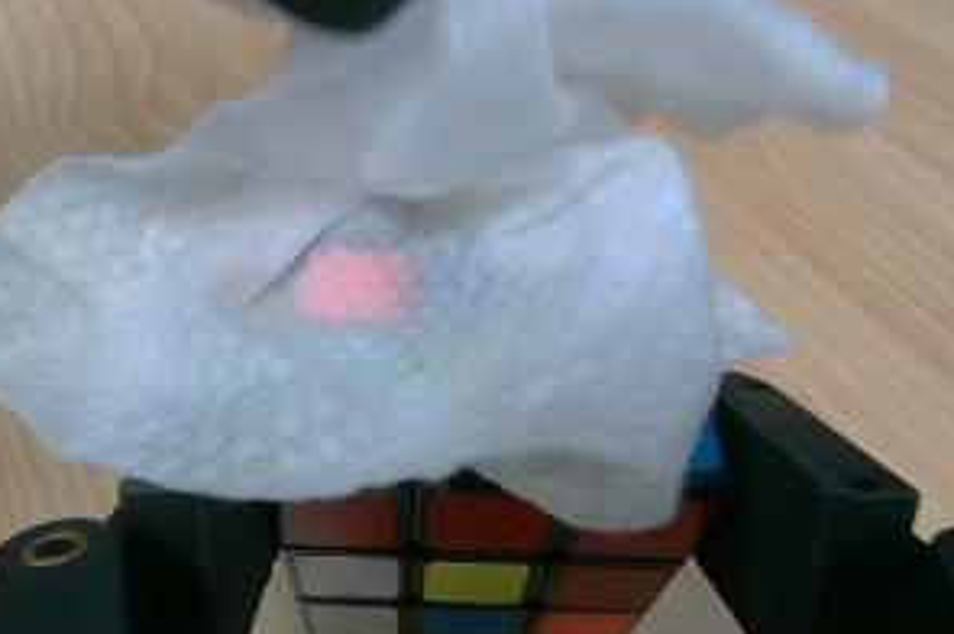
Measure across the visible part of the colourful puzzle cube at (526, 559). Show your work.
Actual size: about 5.5 cm
Edge pixels: (299, 602), (706, 525)
Apparent size = sqrt((706 - 299)^2 + (602 - 525)^2) = 414 px
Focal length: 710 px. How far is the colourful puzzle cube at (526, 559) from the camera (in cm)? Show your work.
Depth = focal length * actual size / apparent size = 710 * 5.5 / 414 = 9.4 cm
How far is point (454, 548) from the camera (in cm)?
8.7
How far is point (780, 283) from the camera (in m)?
0.20
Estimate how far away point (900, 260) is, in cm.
20.6
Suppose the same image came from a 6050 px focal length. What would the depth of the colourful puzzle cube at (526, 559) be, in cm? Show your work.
Depth = focal length * actual size / apparent size = 6050 * 5.5 / 414 = 80.4 cm
